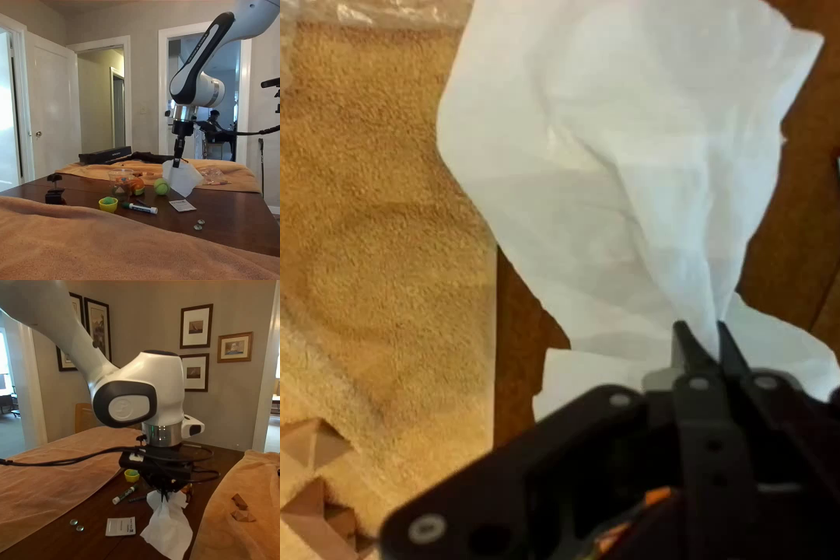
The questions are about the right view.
**Question:** Estimate the camera's range to the spot at pixel (315, 162). [mm]
**Answer:** 250

**Question:** Please report the distance between the lens and the spot at pixel (657, 49). [mm]
**Answer:** 147

**Question:** Need depth of the spot at pixel (479, 359) from the camera. [mm]
**Answer:** 300

**Question:** how far between the spot at pixel (479, 359) and the spot at pixel (739, 534)
[mm]
**Answer:** 236

**Question:** Using depth, how far is the spot at pixel (568, 502) from the spot at pixel (282, 528), in mm?
**Answer:** 335

**Question:** Estimate the real-world distance between the spot at pixel (436, 255) and the spot at pixel (315, 162). [mm]
**Answer:** 63

